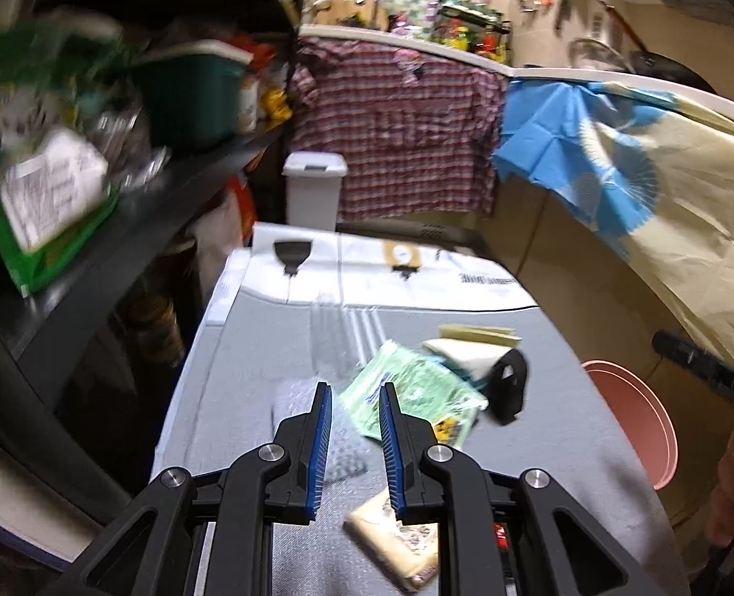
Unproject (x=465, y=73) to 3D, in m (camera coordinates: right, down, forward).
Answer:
(0.367, -0.832, 0.939)

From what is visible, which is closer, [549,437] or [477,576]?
[477,576]

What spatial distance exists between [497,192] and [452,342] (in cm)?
105.9

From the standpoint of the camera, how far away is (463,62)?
92.2 cm

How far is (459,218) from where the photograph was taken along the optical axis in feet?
4.39

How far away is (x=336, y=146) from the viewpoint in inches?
42.05

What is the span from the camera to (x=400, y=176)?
1158 mm

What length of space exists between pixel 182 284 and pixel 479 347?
0.47 meters

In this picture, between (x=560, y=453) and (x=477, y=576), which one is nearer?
(x=477, y=576)

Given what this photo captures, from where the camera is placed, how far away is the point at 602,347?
62.4 centimetres

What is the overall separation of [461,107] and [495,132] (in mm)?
155

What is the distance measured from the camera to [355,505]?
0.20m

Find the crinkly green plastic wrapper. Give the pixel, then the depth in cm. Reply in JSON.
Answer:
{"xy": [408, 394], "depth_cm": 27.4}

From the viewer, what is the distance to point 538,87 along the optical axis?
796mm

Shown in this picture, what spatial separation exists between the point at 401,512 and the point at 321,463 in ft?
0.10

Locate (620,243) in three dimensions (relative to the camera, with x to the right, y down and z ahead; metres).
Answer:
(0.544, -0.122, 0.524)

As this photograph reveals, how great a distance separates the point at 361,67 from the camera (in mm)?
903

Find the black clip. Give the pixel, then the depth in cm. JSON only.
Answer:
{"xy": [507, 389], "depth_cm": 26.9}

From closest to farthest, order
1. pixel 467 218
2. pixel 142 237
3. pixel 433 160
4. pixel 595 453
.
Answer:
pixel 142 237
pixel 595 453
pixel 433 160
pixel 467 218
